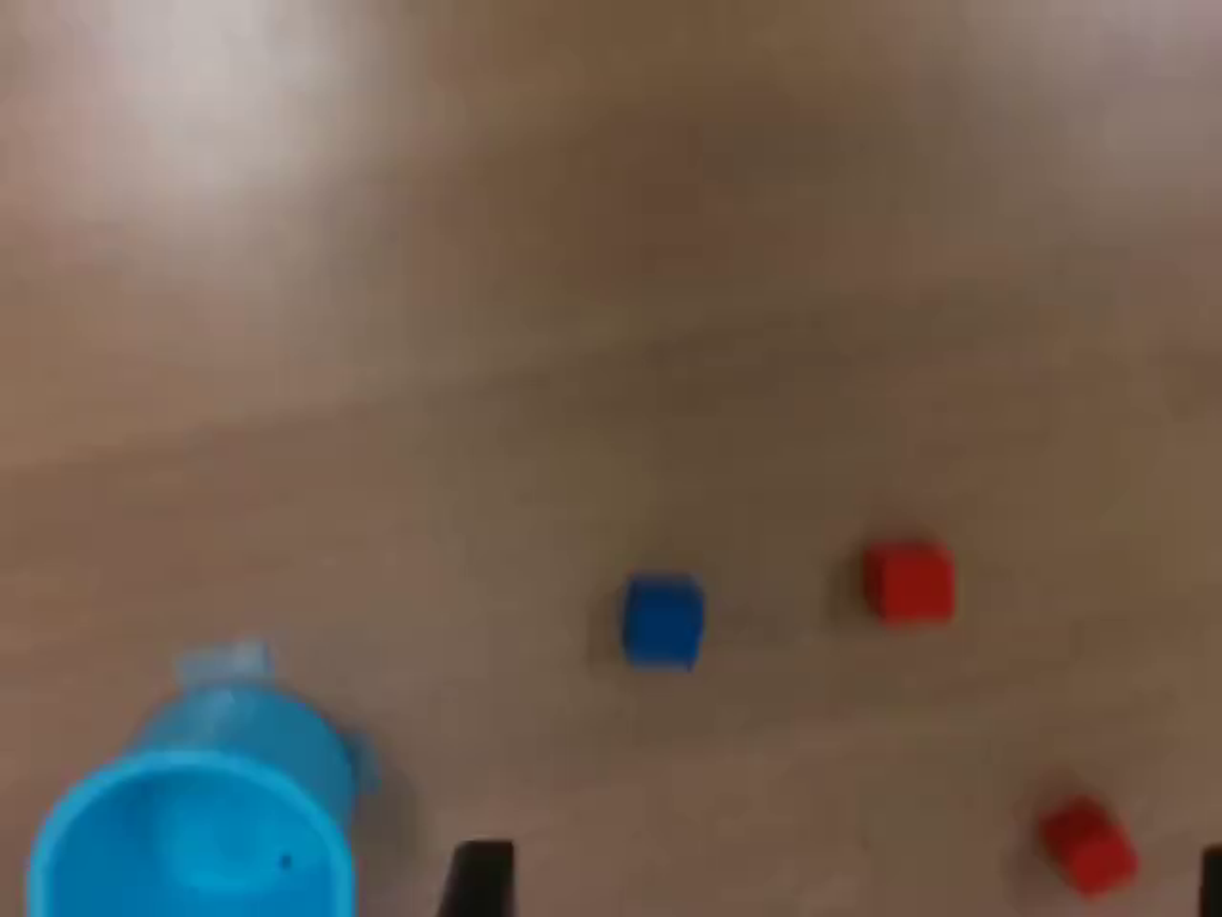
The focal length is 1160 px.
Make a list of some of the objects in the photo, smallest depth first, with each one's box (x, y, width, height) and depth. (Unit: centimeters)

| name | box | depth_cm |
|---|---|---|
| blue cube | [622, 575, 83, 94] | 41.5 |
| red cube | [865, 543, 90, 82] | 42.2 |
| light blue cup | [27, 684, 330, 233] | 43.6 |
| red cube | [1041, 797, 97, 101] | 45.2 |

